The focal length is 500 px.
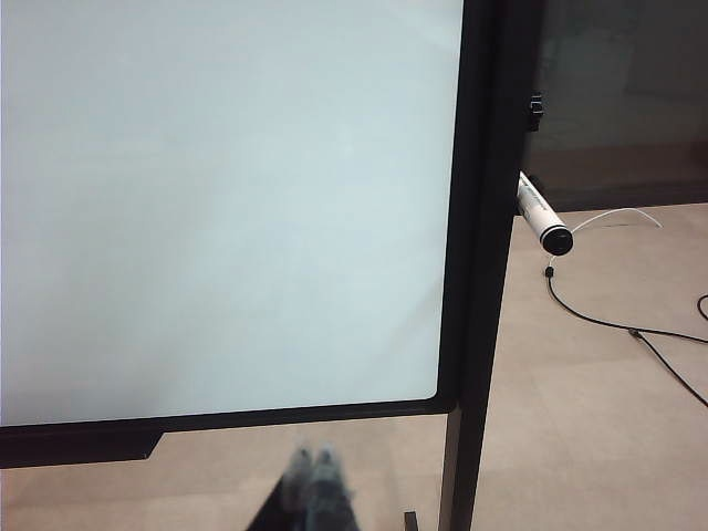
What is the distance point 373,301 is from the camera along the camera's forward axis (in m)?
0.35

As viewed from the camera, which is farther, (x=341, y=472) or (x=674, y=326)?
(x=674, y=326)

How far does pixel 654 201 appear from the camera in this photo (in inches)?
86.27

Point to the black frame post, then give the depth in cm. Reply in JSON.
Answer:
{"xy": [476, 278], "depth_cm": 32.3}

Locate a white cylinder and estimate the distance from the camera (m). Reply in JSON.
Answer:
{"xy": [542, 217], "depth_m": 0.274}

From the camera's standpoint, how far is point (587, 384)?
1334mm

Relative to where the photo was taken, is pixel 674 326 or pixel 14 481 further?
pixel 674 326

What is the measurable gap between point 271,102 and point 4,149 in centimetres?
15.3

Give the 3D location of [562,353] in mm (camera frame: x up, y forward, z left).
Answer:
(-255, 1436, -575)

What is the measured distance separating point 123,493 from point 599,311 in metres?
1.42

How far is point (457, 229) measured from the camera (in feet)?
1.03

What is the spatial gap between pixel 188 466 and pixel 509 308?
102.8 cm

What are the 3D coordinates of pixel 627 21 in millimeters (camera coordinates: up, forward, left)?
(841, 1750, -928)

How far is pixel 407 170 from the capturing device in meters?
0.30

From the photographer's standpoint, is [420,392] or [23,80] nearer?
[23,80]

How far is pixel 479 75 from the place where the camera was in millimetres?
264

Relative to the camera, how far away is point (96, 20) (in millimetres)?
251

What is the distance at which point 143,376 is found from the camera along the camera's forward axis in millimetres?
373

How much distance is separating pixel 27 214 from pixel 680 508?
123.3 cm
